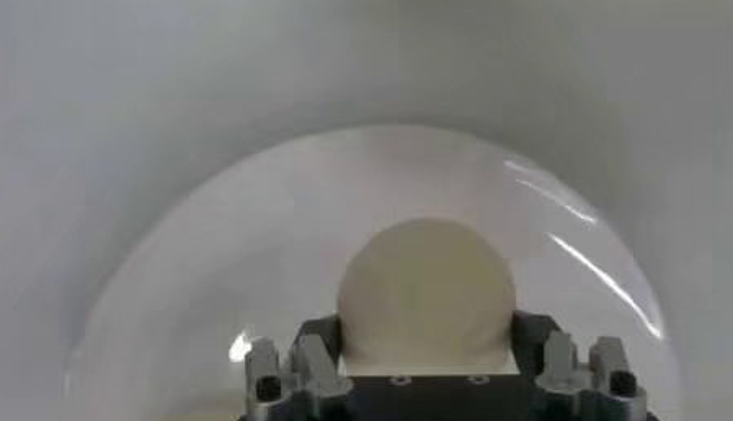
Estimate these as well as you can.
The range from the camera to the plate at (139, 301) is 254 mm.
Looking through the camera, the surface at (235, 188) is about 254 mm away.
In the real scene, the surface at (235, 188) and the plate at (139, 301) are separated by 68 mm, point to point.
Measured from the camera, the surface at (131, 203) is 276 mm away.
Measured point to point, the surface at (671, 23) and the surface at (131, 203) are 308 mm apart.
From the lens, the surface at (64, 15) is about 272 mm away.
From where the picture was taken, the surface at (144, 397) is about 265 mm away.
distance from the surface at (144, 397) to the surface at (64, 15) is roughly 190 mm
